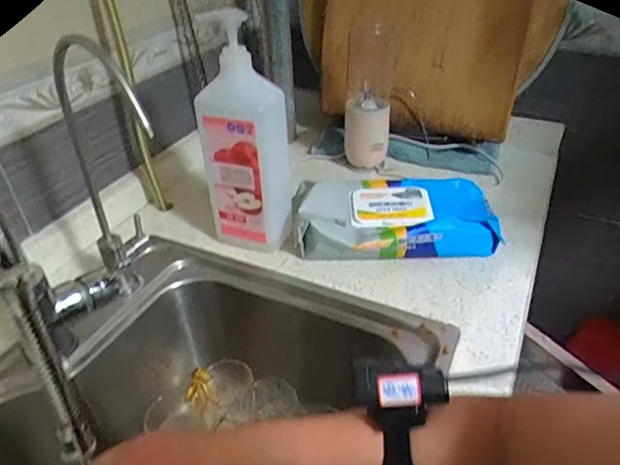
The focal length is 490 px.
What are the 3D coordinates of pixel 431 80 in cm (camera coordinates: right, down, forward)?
(21.4, -26.9, 86.8)

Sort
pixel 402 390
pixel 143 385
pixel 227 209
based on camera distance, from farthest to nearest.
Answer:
pixel 143 385
pixel 227 209
pixel 402 390

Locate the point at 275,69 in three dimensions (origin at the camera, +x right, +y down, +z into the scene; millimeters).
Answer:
(-60, -284, 856)

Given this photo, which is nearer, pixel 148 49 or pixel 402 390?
pixel 402 390

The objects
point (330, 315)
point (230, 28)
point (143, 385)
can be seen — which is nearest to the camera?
point (230, 28)

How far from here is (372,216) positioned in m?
0.666

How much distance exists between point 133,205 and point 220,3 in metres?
0.344

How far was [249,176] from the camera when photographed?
23.66 inches

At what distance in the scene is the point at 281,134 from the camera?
60.9cm

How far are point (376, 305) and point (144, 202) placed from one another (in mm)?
403

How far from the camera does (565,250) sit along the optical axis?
94.0 centimetres

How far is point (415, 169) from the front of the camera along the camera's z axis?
0.850 m

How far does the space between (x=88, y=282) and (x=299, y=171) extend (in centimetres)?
45.9

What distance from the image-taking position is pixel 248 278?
633 mm

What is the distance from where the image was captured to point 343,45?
782 millimetres

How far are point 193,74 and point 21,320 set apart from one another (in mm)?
587

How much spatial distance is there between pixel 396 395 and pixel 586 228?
702 mm

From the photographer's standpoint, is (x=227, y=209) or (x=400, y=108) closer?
(x=227, y=209)

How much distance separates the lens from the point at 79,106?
655 mm

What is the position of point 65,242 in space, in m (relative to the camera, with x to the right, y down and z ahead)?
(-0.323, 0.013, 0.656)

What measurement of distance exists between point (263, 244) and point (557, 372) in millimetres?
389

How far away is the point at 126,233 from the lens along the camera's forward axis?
0.670 metres

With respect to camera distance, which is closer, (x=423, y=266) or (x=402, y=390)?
(x=402, y=390)
